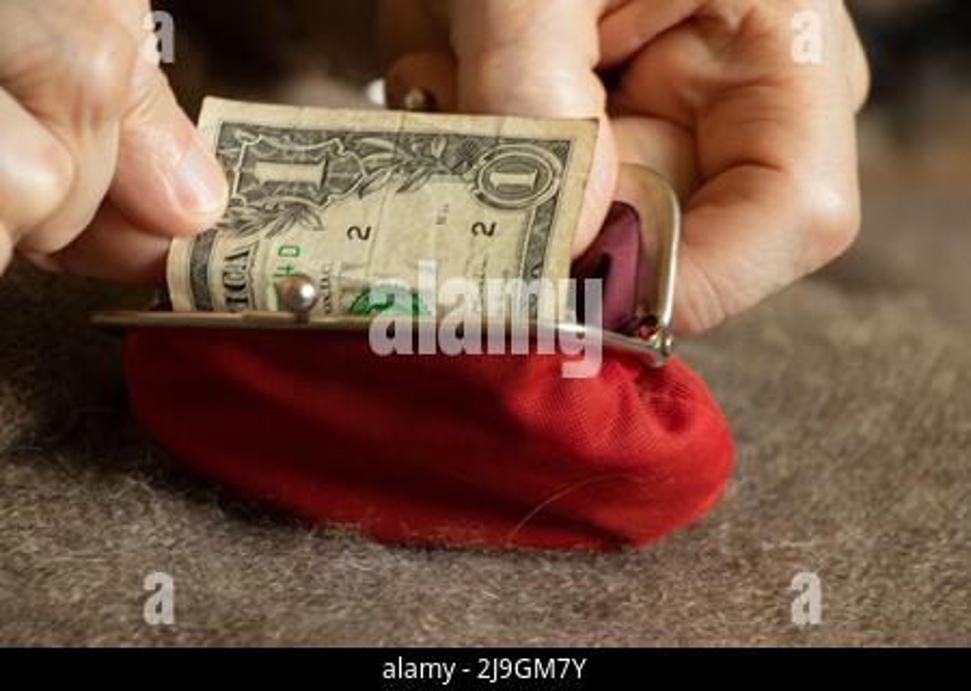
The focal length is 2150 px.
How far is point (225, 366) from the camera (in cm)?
32.8
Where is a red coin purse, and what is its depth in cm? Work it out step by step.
Location: (445, 419)
Opposite edges: (134, 407), (726, 432)
Size in pixels = √((726 − 134)² + (432 − 407)²) = 593 px
Physical size ≈ 9.1 cm
Depth = focal length × physical size ÷ size in pixels = 2150 × 9.1 ÷ 593 = 33.0 cm
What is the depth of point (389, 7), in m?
0.446
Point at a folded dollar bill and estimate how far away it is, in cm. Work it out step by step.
Location: (385, 208)
Opposite edges: (173, 242), (579, 195)
Size in pixels = √((579 − 173)² + (242 − 195)²) = 409 px
Physical size ≈ 6.4 cm
Depth = focal length × physical size ÷ size in pixels = 2150 × 6.4 ÷ 409 = 33.6 cm
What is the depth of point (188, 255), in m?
0.334
